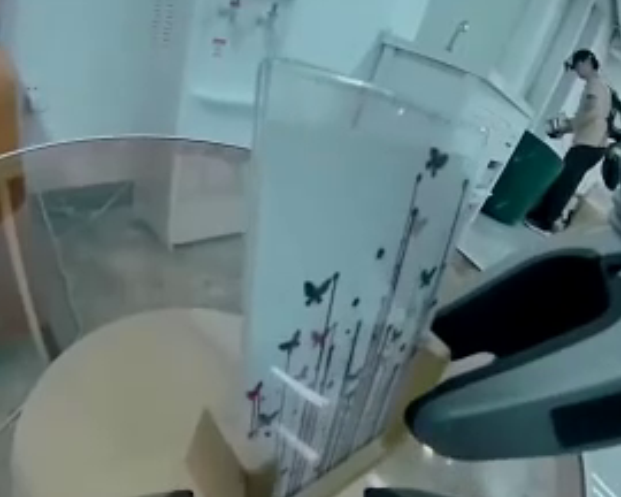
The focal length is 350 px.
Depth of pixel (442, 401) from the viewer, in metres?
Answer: Roughly 0.111 metres from the viewpoint.
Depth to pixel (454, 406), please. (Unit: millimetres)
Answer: Pixel (454, 406) sits about 106 millimetres away.
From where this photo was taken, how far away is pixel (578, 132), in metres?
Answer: Close to 3.367 metres.
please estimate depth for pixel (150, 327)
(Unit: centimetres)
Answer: About 47.0 centimetres.
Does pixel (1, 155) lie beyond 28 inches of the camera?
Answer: No.
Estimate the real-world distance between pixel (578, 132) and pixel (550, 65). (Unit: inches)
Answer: Looks like 38.1 inches.
